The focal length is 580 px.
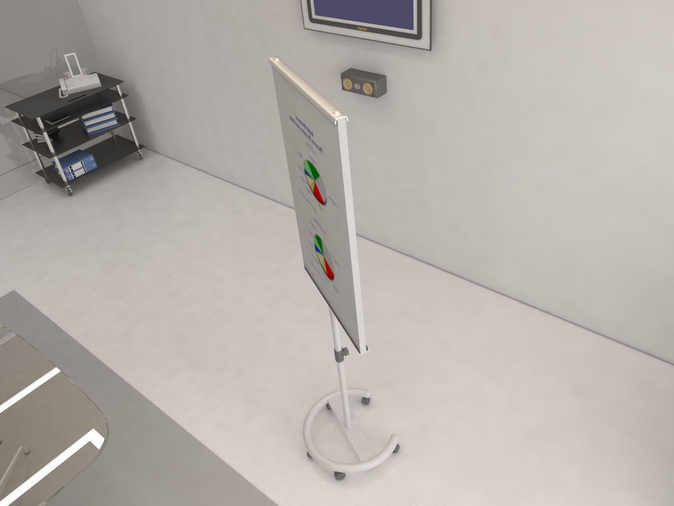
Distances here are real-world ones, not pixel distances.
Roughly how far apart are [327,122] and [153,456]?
7.79ft

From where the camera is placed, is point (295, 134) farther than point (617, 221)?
No

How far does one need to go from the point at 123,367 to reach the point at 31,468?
4.65ft

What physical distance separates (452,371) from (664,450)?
119 centimetres

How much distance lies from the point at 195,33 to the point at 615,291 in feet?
12.4

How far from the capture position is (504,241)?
12.7 ft

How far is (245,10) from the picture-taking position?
4329 mm

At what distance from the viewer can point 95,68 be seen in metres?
6.19

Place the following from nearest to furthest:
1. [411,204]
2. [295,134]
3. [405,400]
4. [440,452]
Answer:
[295,134] → [440,452] → [405,400] → [411,204]

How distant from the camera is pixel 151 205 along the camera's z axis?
18.2ft

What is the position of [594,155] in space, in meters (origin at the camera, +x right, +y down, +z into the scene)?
(1.39, -0.52, 3.15)

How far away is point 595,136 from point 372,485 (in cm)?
219

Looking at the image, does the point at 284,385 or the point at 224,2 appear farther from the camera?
the point at 224,2

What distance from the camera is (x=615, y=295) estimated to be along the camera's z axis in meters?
3.53

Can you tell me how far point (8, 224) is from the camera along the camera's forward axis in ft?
18.0

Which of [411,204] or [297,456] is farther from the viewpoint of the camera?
[411,204]

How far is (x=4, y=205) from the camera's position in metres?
5.81

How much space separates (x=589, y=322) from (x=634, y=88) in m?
1.56

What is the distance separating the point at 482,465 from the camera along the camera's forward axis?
3.11 meters

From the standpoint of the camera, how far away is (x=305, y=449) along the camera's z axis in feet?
10.8

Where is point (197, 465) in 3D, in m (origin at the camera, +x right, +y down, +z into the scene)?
(-0.78, 1.19, 3.27)

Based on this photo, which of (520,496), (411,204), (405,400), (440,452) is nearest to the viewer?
(520,496)

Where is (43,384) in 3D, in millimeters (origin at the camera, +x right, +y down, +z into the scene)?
(-1448, 649, 2883)
